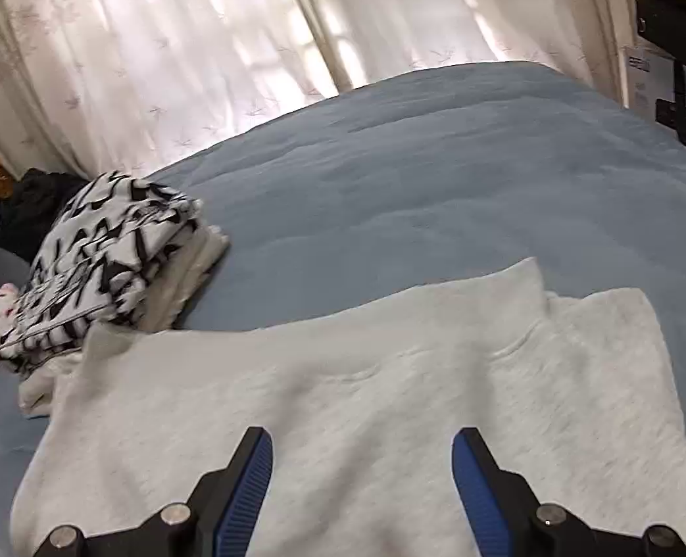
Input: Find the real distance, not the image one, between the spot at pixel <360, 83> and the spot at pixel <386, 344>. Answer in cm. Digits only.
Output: 112.6
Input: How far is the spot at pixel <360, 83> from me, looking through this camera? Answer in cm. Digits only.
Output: 117.0
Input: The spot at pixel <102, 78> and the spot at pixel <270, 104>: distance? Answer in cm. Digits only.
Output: 62.8
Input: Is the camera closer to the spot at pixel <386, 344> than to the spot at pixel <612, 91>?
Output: Yes
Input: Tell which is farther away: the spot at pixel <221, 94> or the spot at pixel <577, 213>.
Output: spot at pixel <221, 94>
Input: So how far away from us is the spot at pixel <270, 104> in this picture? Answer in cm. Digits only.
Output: 121.3
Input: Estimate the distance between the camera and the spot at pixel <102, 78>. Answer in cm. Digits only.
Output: 109.3
